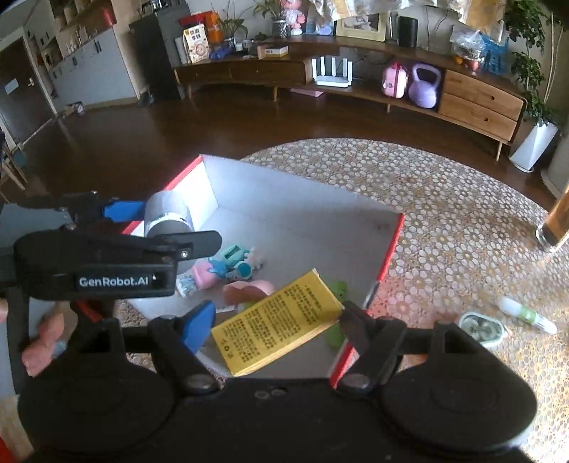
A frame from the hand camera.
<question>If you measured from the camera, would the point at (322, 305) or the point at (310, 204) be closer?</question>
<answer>I'd say the point at (322, 305).</answer>
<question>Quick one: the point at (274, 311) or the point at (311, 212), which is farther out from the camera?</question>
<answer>The more distant is the point at (311, 212).</answer>
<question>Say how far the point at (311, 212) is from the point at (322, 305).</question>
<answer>~20.9 centimetres</answer>
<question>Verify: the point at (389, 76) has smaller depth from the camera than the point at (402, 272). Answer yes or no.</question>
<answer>no</answer>
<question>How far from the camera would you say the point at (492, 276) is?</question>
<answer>Approximately 29.6 centimetres.</answer>
